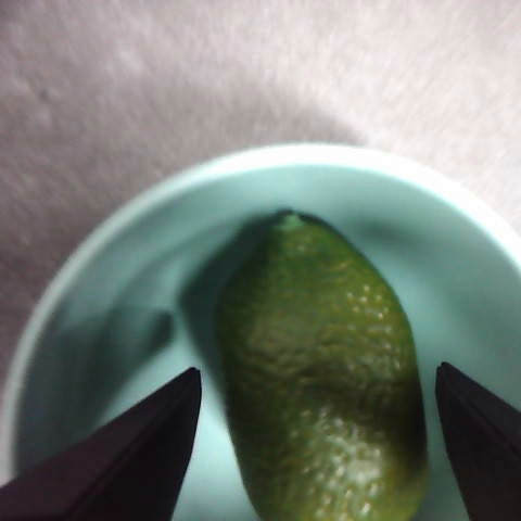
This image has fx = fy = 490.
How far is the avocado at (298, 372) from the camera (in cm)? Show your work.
True size: about 4.6 cm
Edges: (223, 382), (416, 358)
Size in pixels = sqrt((416 - 223)^2 + (382 - 358)^2) = 194 px
Depth = focal length * true size / size in pixels = 490 * 4.6 / 194 = 11.6 cm
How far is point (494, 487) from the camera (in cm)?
9.1
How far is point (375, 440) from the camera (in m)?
0.106
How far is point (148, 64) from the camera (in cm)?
14.8
